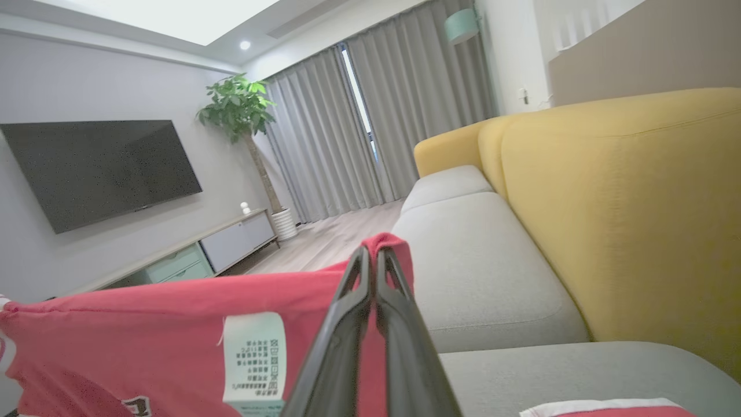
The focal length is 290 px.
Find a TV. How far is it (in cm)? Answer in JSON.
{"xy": [99, 168], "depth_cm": 200.0}
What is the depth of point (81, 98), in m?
2.043
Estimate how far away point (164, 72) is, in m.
2.750
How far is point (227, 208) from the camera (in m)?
3.105
